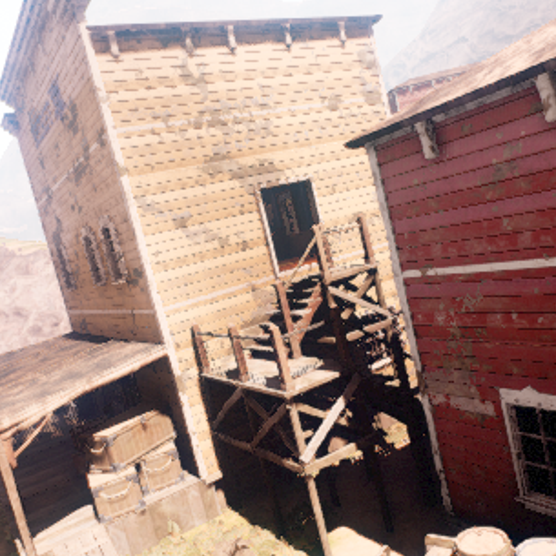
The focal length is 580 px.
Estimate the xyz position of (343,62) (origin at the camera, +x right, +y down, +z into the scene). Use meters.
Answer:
(1.75, -5.78, 15.98)

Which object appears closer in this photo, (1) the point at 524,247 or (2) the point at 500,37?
(1) the point at 524,247

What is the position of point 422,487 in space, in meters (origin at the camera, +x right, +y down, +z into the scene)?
(2.91, 4.26, 11.71)

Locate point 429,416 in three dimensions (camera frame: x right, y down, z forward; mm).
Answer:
(2383, 2200, 9184)

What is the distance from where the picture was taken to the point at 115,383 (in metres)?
18.3

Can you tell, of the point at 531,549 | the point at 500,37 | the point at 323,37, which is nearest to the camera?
the point at 531,549

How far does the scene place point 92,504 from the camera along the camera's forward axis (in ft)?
43.8

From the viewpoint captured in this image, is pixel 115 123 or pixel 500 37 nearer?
pixel 115 123

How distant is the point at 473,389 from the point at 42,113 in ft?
47.4

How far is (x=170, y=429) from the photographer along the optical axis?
13.8m

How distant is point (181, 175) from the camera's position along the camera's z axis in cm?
1340

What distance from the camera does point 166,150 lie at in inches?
522

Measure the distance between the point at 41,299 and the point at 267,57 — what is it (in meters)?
44.7

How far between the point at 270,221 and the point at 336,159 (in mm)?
7857

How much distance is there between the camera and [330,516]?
39.7 ft

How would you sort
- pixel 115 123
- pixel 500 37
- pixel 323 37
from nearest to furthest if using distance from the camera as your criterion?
pixel 115 123 → pixel 323 37 → pixel 500 37

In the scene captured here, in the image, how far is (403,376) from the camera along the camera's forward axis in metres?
11.4

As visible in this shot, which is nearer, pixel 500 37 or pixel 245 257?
pixel 245 257

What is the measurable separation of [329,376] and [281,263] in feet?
30.7

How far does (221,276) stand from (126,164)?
129 inches

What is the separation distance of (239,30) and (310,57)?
2099mm

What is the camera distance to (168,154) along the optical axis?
13.3 metres

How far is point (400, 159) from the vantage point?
8.45m
